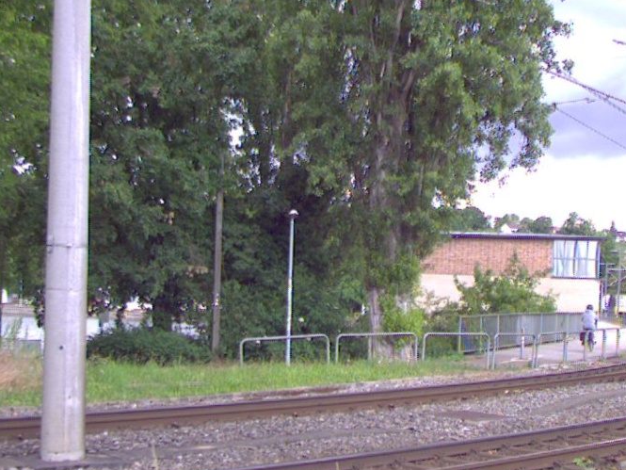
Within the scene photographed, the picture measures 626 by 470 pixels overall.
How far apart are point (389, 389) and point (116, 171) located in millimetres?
10152

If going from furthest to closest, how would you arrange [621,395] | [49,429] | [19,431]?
[621,395], [19,431], [49,429]

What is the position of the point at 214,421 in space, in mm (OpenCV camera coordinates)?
(-1210, 2190, 11281)

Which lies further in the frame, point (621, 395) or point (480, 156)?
point (480, 156)

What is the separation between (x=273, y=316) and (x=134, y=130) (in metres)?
6.27

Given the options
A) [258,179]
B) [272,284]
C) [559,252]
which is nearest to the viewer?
[272,284]

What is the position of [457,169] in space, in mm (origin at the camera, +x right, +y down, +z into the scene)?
(3805, -1641, 24665)

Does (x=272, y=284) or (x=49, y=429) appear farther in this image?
(x=272, y=284)

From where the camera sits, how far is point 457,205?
939 inches

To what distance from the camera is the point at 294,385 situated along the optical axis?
16.4 metres

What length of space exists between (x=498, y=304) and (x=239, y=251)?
1436 centimetres

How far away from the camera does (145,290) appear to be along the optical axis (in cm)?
2709

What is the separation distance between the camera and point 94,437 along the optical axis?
983 cm

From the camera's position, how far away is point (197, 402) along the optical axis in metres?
13.5

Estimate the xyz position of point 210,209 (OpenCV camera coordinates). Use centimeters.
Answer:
(-302, -69, 2771)

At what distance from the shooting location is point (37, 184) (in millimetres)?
26657

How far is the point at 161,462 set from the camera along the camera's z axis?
29.8ft

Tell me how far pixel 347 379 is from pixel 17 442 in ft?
29.4

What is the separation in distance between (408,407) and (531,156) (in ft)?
47.2

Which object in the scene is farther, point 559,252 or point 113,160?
point 559,252

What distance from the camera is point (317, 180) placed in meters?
29.1

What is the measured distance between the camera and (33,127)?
2580cm

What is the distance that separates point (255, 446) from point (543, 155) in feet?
61.2
